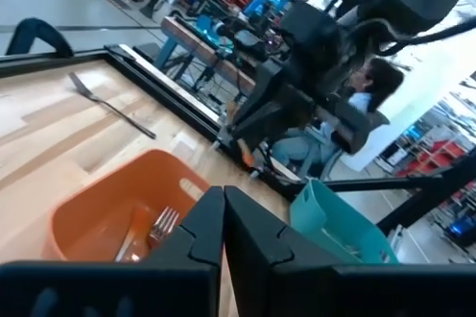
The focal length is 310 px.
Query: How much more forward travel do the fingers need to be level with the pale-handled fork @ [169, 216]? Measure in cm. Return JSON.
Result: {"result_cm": 22.8}
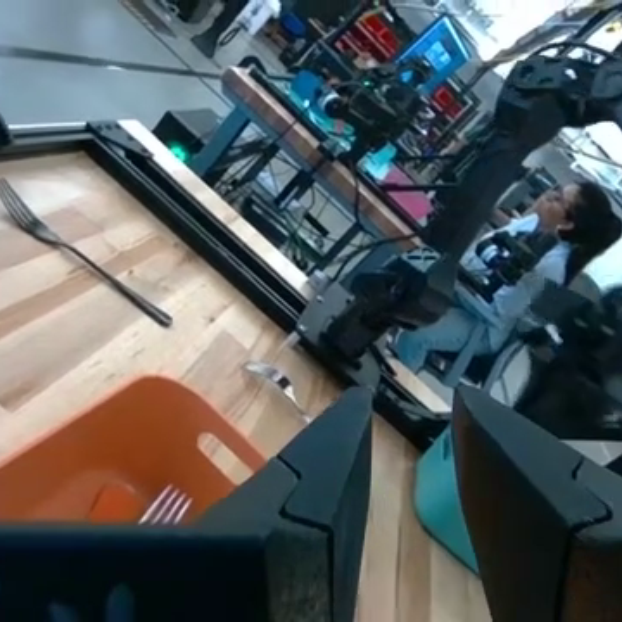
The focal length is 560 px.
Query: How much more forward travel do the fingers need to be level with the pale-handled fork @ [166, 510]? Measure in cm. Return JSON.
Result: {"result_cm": 17.9}
